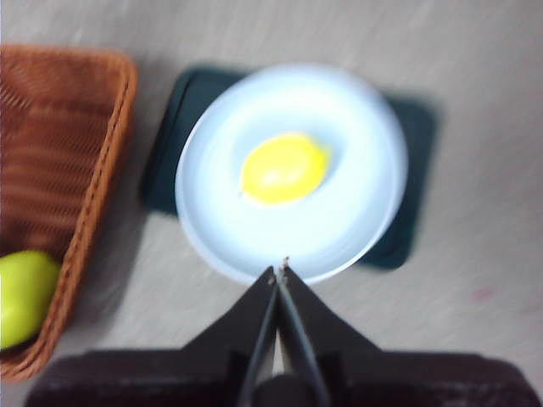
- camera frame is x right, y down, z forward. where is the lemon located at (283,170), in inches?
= (0.2, -1.0, 11.9)
